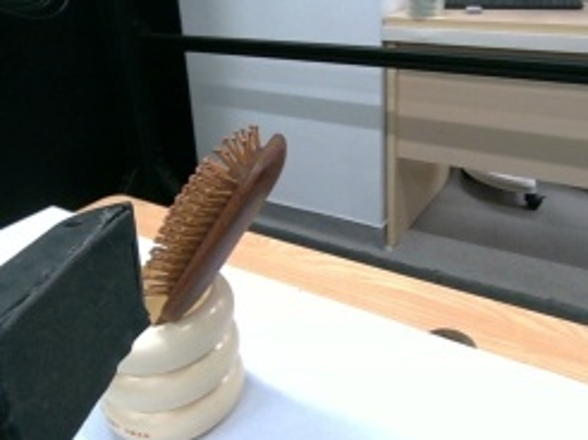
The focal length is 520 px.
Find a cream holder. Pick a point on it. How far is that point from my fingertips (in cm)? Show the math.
Where the fingertips would meet: pixel (373, 228), depth ~ 11.2 cm
Cream holder: pixel (175, 390), depth ~ 33.3 cm
Ahead = object depth - fingertip depth = 33.3 - 11.2 = 22.1 cm
Right of the fingertips ~ -11.0 cm
Down from the fingertips ~ 12.1 cm
Total distance = sqrt(ahead**2 + right**2 + down**2) = sqrt(22.1**2 + (-11.0)**2 + 12.1**2) = 27.5 cm
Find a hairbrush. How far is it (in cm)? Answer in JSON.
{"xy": [223, 194], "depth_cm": 28.1}
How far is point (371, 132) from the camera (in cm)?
157.4
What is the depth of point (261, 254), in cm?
60.2
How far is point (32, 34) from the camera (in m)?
1.408
